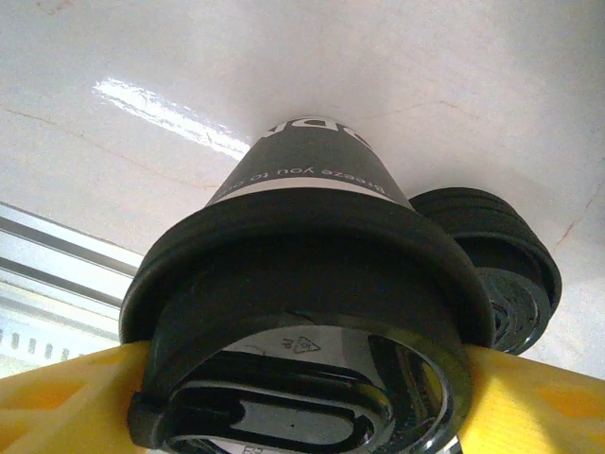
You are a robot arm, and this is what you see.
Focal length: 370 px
Input: camera-to-takeout coffee located at 312,174 minus camera-to-surface at 509,369, in centimeters?
Output: 2.0
Input: camera-to-surface at 485,57 minus camera-to-surface at 462,259, in centimeters?
Output: 7.1
Input: camera-to-surface at 25,100 minus camera-to-black lid located at 302,274, in centimeters?
Output: 9.7
Input: camera-to-surface at 501,26 minus camera-to-surface at 352,178, in centimeters?
Output: 4.9
Input: What is the distance between the camera and the surface at 409,244, in centimeters?
Output: 7.7
Input: The black lid located at 302,274 is how far from the takeout coffee located at 312,174, in centimeters?
Output: 3.4
Input: Estimate the true distance between the surface at 409,244 and the surface at 352,178. Answer in centimeters.
Output: 2.9
